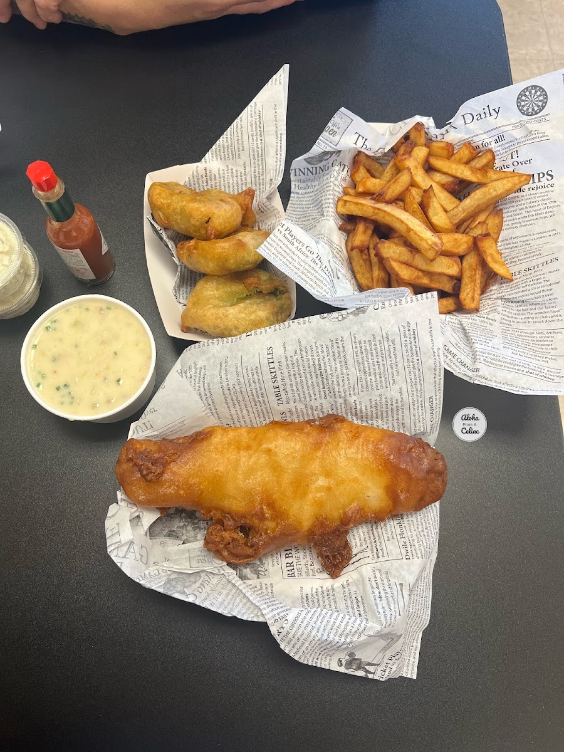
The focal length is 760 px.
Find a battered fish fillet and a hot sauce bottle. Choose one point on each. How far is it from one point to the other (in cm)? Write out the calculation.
Battered fish fillet: at (285, 482), depth ≈ 57.1 cm
Hot sauce bottle: at (71, 228), depth ≈ 58.4 cm
Gap across the image ≈ 25.4 cm
Depth gap = 58.4 - 57.1 = 1.3 cm
Straight-line distance = √(gap across the image² + depth gap²) = √(25.4² + 1.3²) = 25.4 cm
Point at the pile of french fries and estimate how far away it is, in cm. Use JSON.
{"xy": [427, 220], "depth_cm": 63.3}
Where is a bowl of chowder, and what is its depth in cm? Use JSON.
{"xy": [90, 360], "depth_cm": 59.2}
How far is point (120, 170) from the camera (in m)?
0.69
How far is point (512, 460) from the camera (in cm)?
64.1
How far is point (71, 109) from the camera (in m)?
0.70
